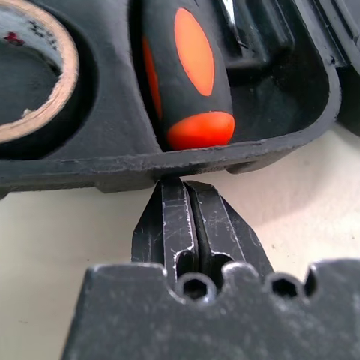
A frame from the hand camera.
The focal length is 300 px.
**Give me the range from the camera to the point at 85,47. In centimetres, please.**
Close to 9.0 centimetres.

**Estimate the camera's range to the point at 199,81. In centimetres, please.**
The camera is 9.3 centimetres from the point at 199,81.

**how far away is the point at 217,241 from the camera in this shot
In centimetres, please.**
The camera is 6.7 centimetres from the point at 217,241.

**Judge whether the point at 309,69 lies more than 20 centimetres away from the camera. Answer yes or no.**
No.

